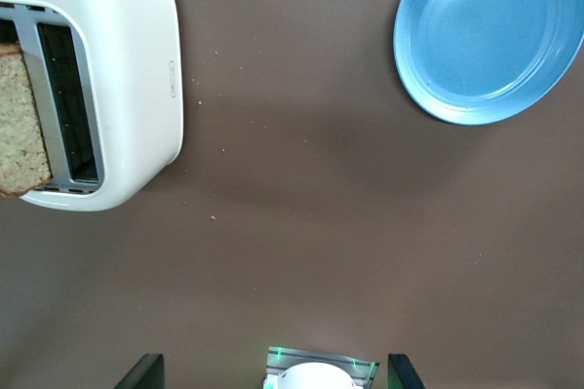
**Question:** Would shifting the gripper slightly rightward, as seen by the camera, bring it nearer to the toaster?
A) yes B) no
**Answer:** B

**Question:** Which of the gripper's sides, left or right, faces away from the toaster from the wrist camera's view?
A) right B) left
**Answer:** A

**Question:** To get the blue plate located at <484, 48> more centred, should the arm rotate the camera a bit right?
A) yes B) no
**Answer:** A

